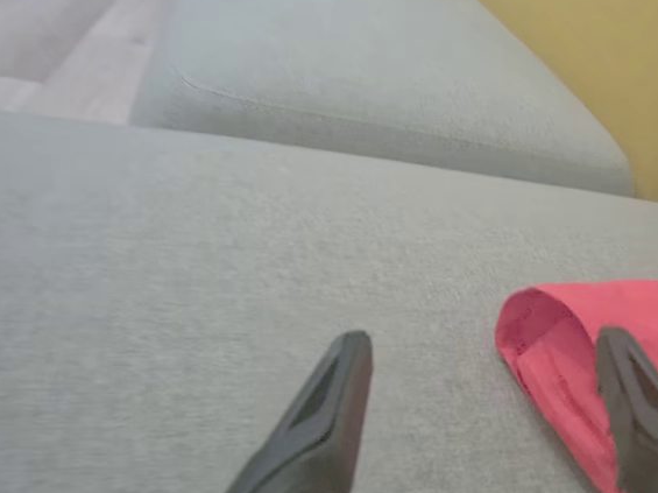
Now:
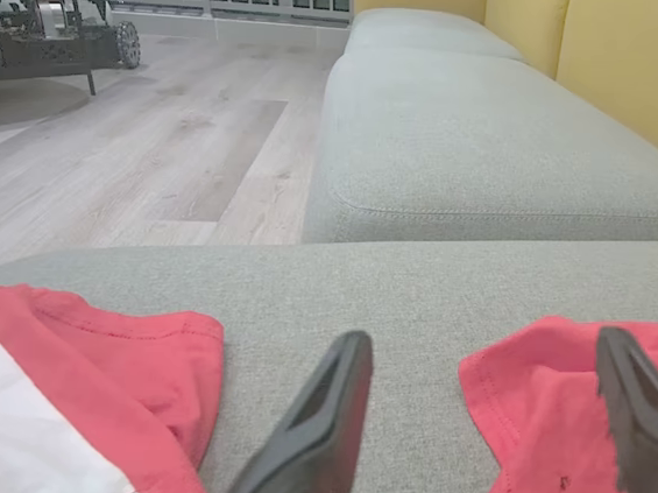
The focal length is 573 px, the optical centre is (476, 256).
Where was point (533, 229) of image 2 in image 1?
[414, 148]
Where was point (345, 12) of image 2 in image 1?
out of view
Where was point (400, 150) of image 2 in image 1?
[266, 28]
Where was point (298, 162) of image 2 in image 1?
[158, 28]
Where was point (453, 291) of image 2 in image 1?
[291, 214]
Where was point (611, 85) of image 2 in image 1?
[524, 6]
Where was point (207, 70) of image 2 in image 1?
out of view
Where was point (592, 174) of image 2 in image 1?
[488, 97]
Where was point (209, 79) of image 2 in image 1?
out of view
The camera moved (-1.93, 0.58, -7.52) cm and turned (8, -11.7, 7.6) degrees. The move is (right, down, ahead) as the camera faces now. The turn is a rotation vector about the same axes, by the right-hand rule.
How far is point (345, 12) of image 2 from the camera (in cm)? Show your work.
Match in image 1: out of view, so can't triangulate
Depth by eye ≈ 359.3 cm
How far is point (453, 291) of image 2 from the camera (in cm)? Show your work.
Match in image 1: (291, 214)
Lens distortion: small
Without the rotation = (291, 214) rotated by (-8, 11.7, -7.6) degrees = (415, 311)
Shift in x = 415 − 453 = -38 px
Pixels from centre = 415 − 476 = -61 px
Depth = (focal length × move right − pixels from centre × move ahead) / shift = (573 × (-1.93) − (-61) × (-7.52)) / (-38) = (-1105.89 − 458.72) / (-38) = -1564.61 / (-38) = 41.2 cm
